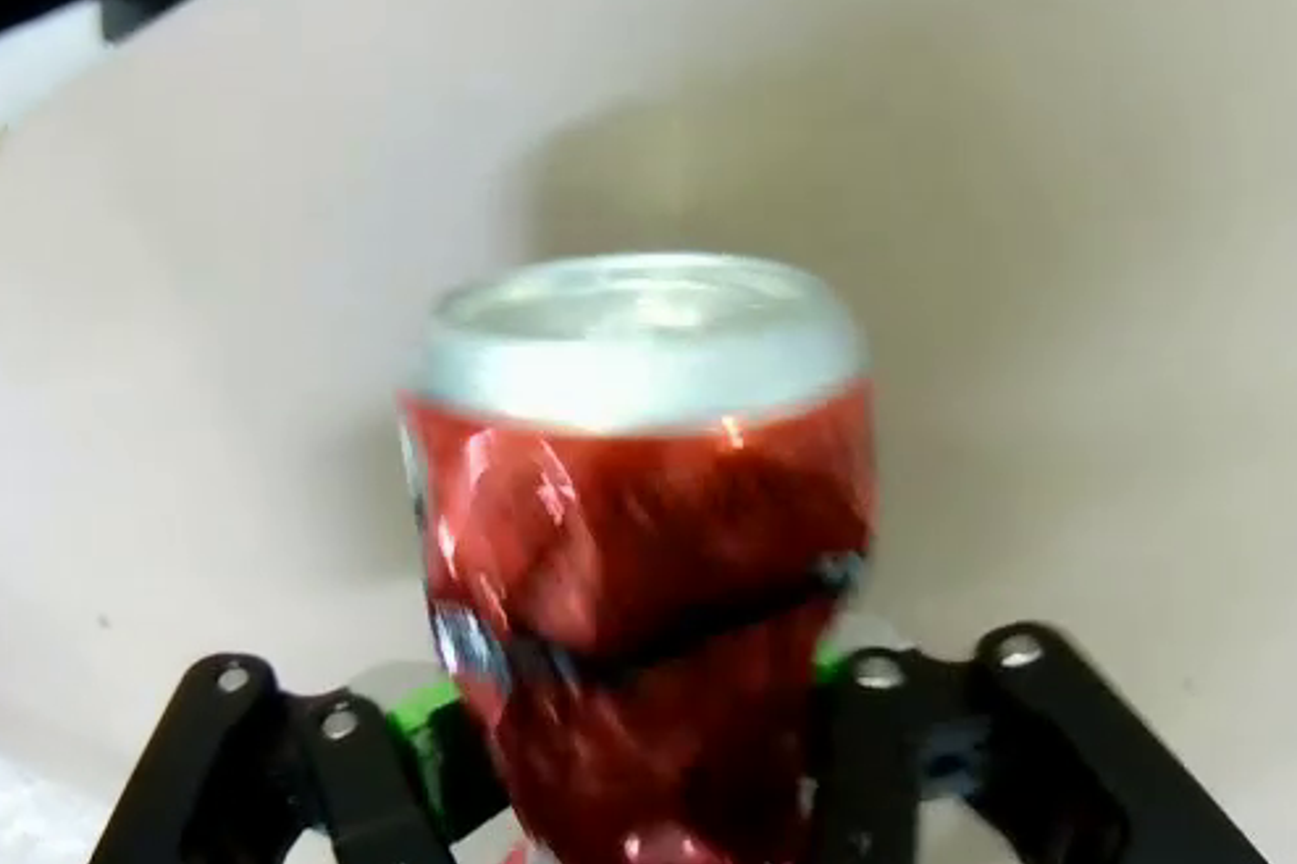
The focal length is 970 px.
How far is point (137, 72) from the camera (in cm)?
13.1
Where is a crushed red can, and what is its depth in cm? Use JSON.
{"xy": [641, 429], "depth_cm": 9.3}
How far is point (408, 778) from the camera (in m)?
0.098
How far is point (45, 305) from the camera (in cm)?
14.5
